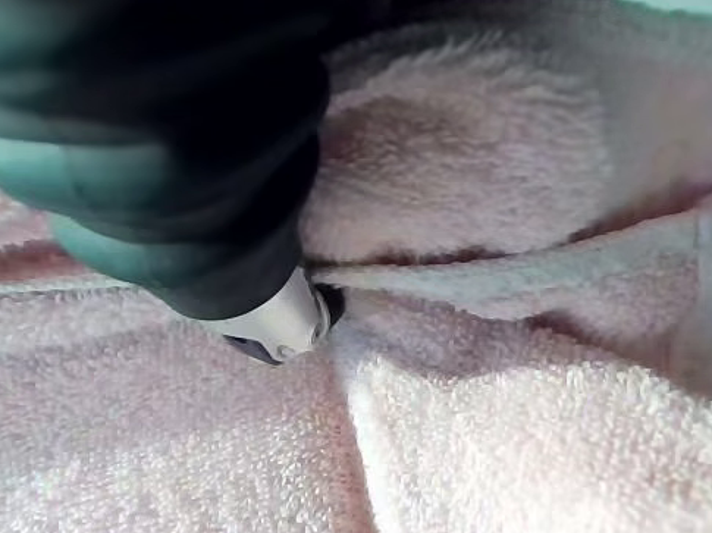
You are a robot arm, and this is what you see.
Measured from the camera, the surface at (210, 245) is 2.7 inches away.
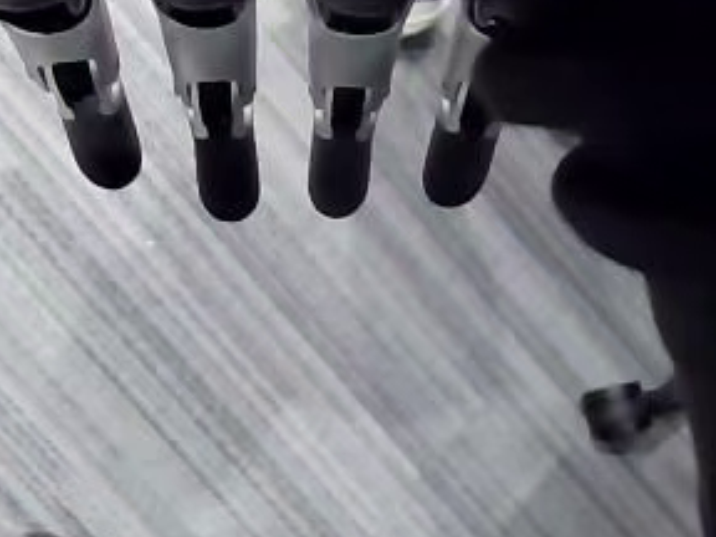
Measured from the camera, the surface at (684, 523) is 28.5 inches away.
